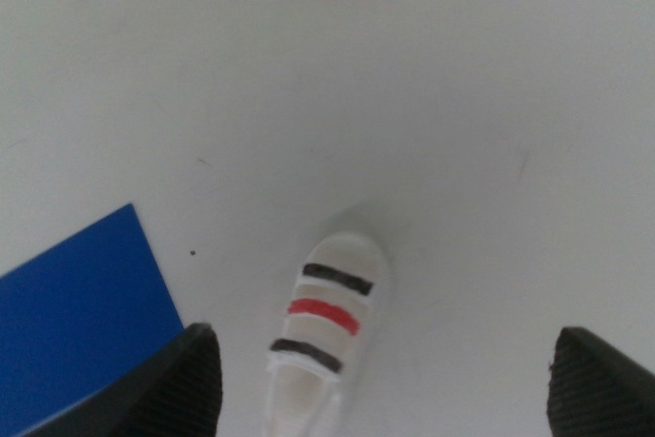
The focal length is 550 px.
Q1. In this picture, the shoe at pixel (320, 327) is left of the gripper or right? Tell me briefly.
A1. For the shoe at pixel (320, 327), it's left.

